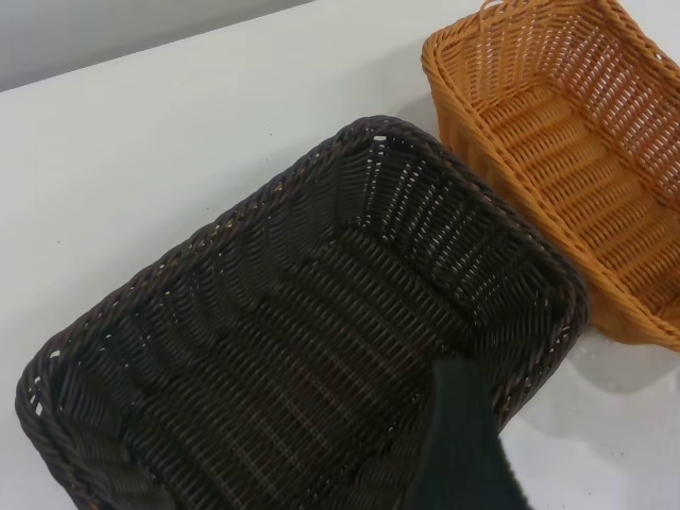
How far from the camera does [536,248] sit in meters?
0.42

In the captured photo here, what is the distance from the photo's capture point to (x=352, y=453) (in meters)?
0.43

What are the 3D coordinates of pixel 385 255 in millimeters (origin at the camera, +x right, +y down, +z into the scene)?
(30, -6, 511)

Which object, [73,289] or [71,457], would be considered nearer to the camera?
[71,457]

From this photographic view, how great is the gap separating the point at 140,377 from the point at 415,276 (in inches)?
8.40

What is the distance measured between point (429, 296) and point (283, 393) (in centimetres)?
13.4

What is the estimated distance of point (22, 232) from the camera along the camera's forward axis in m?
0.51

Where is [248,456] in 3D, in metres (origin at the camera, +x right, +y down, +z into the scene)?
(-0.065, 0.126, 0.426)

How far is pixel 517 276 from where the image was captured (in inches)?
17.37

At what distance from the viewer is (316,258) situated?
0.50 m

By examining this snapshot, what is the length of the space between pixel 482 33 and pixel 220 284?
1.052 feet

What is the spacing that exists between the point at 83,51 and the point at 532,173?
0.44m

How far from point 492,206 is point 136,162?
11.83 inches

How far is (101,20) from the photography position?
0.62 m

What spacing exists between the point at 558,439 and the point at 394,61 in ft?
1.26

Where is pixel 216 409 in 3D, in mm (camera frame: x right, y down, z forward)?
(-88, 99, 438)

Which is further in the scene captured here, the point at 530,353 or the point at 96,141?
the point at 96,141

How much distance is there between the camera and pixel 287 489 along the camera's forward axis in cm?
41.9

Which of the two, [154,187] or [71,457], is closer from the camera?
[71,457]

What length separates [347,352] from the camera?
1.536 ft

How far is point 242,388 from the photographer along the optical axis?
44.8 centimetres
